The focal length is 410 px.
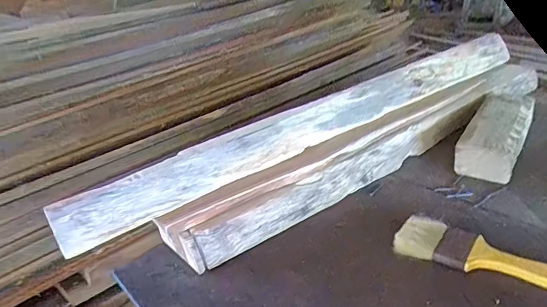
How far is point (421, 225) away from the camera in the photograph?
40.1 centimetres

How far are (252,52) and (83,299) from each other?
100.2cm

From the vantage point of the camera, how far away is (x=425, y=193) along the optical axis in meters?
0.462

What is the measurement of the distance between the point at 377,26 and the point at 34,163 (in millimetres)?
1498

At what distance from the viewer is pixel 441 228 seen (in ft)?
1.290

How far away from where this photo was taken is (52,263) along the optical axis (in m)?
1.124

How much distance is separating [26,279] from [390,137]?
3.369 feet

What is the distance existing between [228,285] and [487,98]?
44.5 centimetres

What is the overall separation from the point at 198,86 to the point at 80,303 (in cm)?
77.4

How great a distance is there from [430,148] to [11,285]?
108.2 cm

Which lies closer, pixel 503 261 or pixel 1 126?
pixel 503 261

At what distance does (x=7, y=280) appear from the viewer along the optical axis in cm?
106.3

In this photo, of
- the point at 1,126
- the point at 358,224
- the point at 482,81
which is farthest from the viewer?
the point at 1,126

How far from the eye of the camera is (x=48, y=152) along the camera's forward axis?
3.964ft

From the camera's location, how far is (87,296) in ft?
3.670

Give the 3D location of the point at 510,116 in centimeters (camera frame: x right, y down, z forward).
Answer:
(29.8, -4.6, 52.0)

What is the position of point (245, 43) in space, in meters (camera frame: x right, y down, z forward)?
(-0.111, -0.433, 1.627)

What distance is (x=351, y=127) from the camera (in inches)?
20.05

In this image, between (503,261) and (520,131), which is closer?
(503,261)

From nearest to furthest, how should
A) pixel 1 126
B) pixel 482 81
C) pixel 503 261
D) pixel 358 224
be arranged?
pixel 503 261, pixel 358 224, pixel 482 81, pixel 1 126

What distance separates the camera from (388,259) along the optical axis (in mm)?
375

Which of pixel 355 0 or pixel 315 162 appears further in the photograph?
pixel 355 0

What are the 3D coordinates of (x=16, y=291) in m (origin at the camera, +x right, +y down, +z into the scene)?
(-0.667, 0.358, 1.076)
